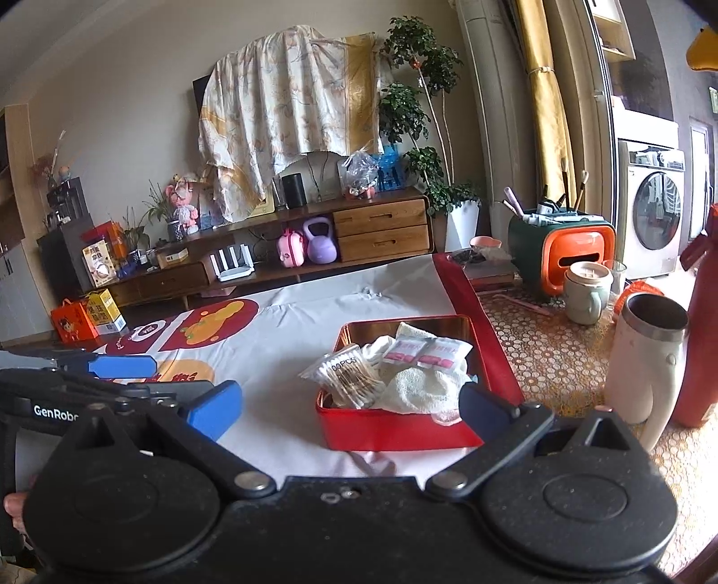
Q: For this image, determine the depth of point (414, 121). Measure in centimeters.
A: 163.3 centimeters
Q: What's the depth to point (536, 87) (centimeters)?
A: 119.8 centimeters
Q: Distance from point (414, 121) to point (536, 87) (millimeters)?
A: 711 millimeters
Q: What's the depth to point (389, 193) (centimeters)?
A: 194.9 centimeters
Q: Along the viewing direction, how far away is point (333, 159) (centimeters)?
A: 199.2 centimeters
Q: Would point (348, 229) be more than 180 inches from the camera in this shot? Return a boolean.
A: False
